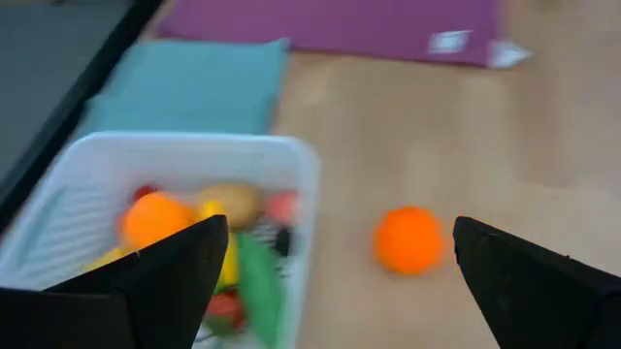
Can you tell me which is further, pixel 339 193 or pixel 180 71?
pixel 180 71

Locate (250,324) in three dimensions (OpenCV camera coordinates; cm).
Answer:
(-4.5, 10.5, 22.4)

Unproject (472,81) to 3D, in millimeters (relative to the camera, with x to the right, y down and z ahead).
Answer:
(173, -105, 340)

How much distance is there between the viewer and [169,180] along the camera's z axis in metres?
0.29

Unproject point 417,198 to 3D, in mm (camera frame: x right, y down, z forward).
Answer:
(93, 18, 280)

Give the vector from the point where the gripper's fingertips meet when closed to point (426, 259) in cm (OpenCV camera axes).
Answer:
(7.1, 4.0, 11.6)

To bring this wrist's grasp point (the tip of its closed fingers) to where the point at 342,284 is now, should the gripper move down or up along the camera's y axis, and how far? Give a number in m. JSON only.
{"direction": "down", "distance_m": 0.066}

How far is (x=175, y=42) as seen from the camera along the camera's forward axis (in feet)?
1.40

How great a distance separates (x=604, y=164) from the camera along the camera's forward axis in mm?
277

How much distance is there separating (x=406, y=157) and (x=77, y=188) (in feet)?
0.93

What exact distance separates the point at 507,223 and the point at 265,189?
8.17 inches

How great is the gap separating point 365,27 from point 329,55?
0.210 feet

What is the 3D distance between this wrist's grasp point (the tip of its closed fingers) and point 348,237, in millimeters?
163

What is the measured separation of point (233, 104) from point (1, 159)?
27.0 cm

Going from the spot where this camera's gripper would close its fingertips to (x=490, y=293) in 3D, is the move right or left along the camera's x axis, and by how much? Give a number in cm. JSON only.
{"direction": "right", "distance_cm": 3.9}

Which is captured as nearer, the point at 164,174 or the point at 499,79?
the point at 164,174

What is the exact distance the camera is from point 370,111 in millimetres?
336

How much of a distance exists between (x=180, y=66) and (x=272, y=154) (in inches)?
9.93

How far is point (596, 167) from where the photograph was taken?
0.28 meters

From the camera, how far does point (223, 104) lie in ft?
1.18

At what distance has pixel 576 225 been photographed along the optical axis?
254mm

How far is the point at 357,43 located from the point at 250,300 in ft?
1.04

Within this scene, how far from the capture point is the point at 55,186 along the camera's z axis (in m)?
0.23

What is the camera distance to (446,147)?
303mm

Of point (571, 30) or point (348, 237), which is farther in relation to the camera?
point (571, 30)

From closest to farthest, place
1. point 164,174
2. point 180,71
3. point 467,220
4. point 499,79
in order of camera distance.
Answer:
point 467,220, point 164,174, point 499,79, point 180,71

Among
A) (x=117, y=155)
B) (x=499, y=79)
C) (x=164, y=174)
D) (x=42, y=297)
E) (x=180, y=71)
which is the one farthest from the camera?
(x=180, y=71)
